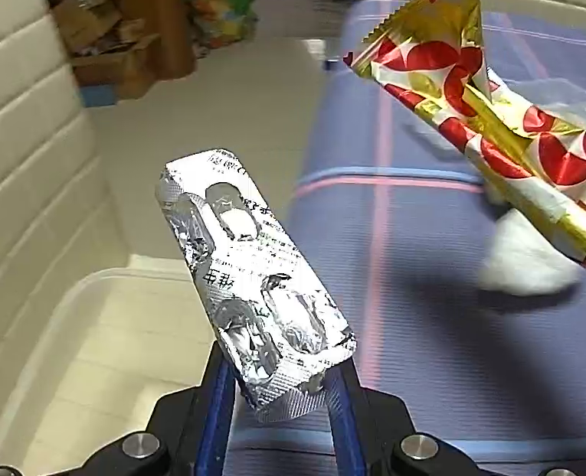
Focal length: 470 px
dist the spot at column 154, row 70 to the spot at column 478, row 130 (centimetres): 234.7
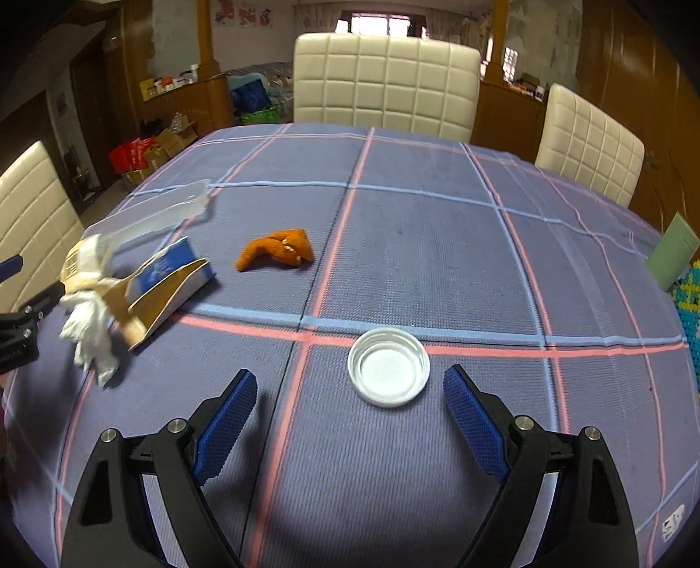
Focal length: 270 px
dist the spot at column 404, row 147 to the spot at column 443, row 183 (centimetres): 11.1
